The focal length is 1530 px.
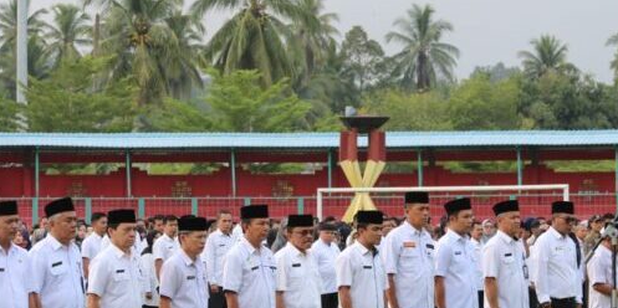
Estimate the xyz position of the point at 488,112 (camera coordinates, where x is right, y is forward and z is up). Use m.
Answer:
(8.59, 73.25, 2.00)

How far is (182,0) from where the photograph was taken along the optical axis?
6414cm

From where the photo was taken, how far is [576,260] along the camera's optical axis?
1546 cm

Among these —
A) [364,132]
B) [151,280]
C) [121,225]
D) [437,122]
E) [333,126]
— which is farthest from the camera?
[437,122]

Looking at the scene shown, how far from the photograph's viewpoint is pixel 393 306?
46.8ft

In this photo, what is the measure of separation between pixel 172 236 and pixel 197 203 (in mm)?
12607

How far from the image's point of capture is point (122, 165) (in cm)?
4612

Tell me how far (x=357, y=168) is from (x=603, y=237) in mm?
23454

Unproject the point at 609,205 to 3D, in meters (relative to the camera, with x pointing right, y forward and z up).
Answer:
(6.77, 34.30, -1.16)

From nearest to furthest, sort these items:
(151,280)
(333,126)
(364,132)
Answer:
(151,280), (364,132), (333,126)

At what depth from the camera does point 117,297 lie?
12.5 m

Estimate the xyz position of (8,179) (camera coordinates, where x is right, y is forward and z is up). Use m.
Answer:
(-8.00, 40.82, -0.68)

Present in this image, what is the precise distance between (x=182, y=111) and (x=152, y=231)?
29015 mm

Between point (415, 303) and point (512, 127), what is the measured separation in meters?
58.7

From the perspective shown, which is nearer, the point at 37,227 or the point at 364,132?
the point at 37,227

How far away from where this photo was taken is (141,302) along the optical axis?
1286 centimetres

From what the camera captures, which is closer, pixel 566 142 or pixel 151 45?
pixel 566 142

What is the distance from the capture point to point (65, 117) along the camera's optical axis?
52.2 meters

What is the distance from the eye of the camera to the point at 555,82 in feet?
249

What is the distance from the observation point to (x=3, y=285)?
1231 cm

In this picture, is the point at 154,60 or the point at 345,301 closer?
the point at 345,301

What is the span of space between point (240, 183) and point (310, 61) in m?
36.1

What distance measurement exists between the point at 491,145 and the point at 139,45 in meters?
25.0
